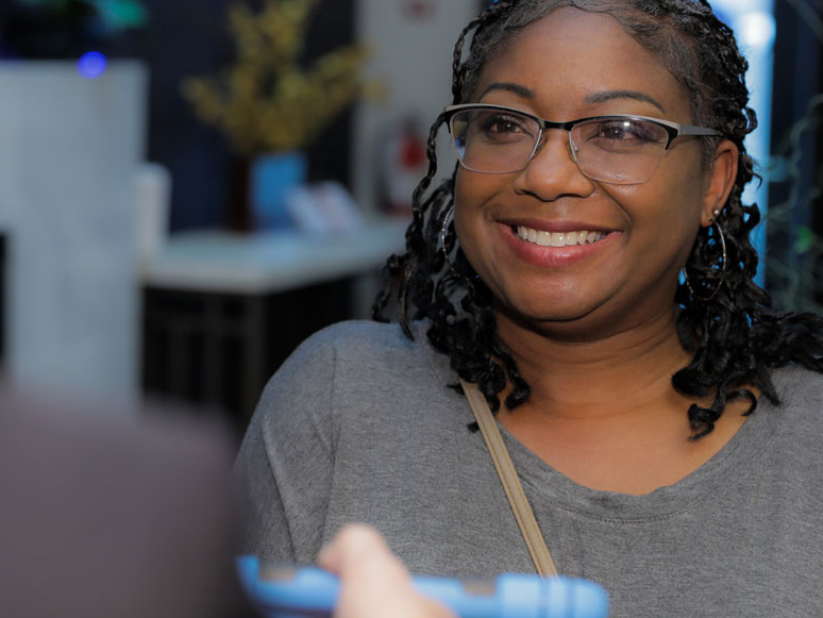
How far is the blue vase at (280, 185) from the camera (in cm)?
494.9
